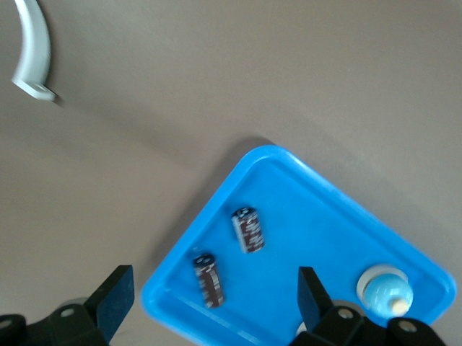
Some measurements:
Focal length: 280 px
Input: Relative to where the hand is now, is the dark cylindrical capacitor at [206, 270] left or right?
A: left B: right
Output: A
Input: How far must I push the gripper forward so the fingertips line up with the white curved clip at [31, 73]?
A: 0.188 m B: 0.126 m
Output: B
Input: Does the end effector need a leftward or rightward shift to align with the white curved clip at [31, 73]?
A: right B: left
Output: B
Input: What distance along the pointing axis separates the jaws from the dark cylindrical capacitor at [206, 270]?
A: 0.275 m B: 0.161 m
Output: B
Input: The white curved clip at [31, 73] relative to the end effector axis, up/down, as seen from the wrist camera?
A: 0.154 m up B: 0.154 m down
Output: A
